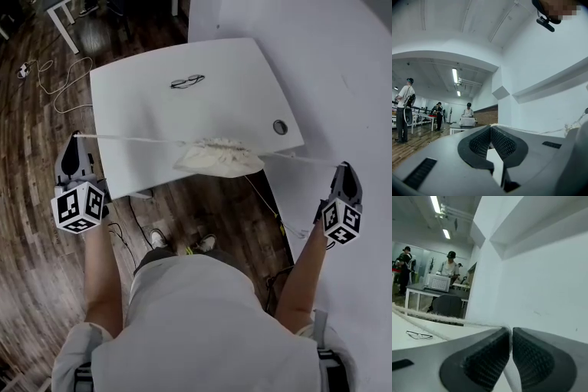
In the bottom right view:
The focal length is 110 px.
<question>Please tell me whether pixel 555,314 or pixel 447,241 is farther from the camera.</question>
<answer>I think pixel 447,241.</answer>
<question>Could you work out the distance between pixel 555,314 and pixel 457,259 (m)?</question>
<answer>Just about 6.23 m.</answer>
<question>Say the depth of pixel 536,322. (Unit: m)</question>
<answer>Pixel 536,322 sits about 0.42 m away.</answer>
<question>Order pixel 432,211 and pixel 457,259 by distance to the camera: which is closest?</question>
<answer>Pixel 432,211 is closer to the camera.</answer>
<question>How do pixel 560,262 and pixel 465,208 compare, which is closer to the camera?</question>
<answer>Pixel 560,262 sits closer.</answer>
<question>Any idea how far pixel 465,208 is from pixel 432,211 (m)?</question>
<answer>2.05 m or so.</answer>
